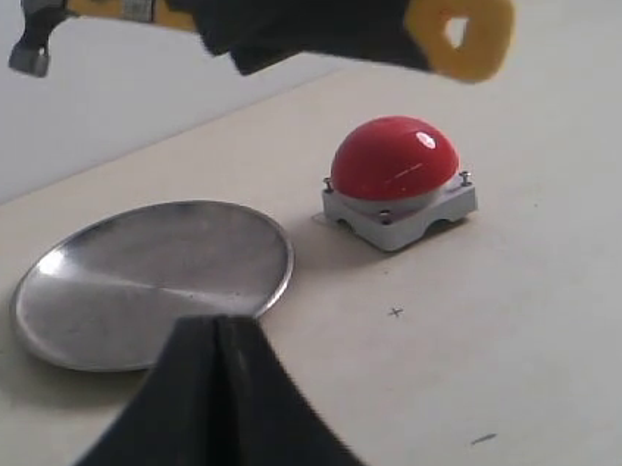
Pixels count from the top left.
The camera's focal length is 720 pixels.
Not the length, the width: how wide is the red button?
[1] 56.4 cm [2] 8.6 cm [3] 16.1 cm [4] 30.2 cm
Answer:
[2] 8.6 cm
